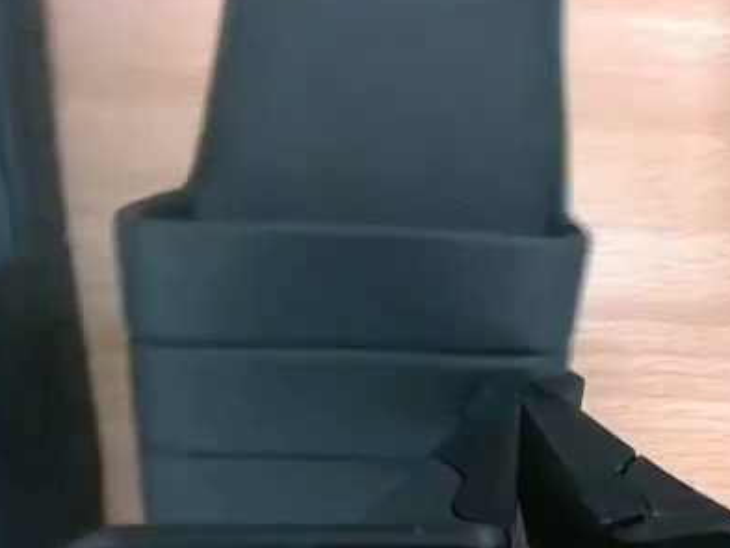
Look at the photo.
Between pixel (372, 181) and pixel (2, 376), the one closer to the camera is pixel (2, 376).
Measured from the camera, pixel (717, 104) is 6.2 in away.
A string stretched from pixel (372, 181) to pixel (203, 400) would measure 2.6 in.
